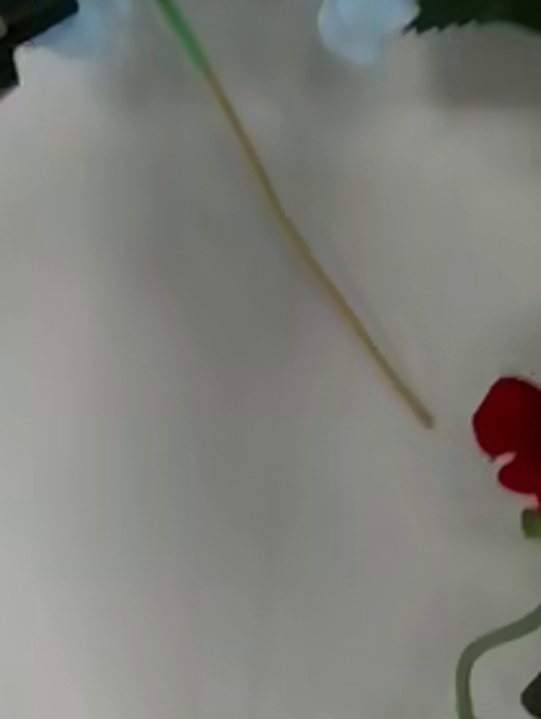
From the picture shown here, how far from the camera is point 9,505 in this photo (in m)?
0.49

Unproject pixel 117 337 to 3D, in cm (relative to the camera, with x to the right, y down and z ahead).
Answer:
(-6.3, -0.9, 42.5)

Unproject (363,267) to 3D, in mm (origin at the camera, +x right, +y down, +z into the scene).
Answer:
(31, -30, 340)

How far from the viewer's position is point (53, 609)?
1.538ft

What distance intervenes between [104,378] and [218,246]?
0.284 feet

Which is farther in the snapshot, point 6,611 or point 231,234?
point 6,611

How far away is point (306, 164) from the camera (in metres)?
0.35

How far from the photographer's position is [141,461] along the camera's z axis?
0.42m

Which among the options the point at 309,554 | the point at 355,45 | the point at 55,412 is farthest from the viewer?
the point at 55,412

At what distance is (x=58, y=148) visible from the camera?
44.6 centimetres

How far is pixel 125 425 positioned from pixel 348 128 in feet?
0.52

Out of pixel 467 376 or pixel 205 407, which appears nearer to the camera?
pixel 467 376

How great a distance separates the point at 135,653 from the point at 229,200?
19.6 centimetres

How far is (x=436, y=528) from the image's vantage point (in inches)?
12.83

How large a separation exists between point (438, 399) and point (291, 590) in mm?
97

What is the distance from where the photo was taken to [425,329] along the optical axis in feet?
1.06

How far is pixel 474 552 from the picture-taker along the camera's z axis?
31.7 centimetres

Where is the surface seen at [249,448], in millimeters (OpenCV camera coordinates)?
(-7, 34, 380)

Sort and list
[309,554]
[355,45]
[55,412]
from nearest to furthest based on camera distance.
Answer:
[355,45] < [309,554] < [55,412]

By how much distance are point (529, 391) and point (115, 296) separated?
227mm

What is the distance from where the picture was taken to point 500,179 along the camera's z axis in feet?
1.00

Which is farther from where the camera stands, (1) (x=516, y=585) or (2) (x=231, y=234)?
(2) (x=231, y=234)

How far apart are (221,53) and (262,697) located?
0.790 ft
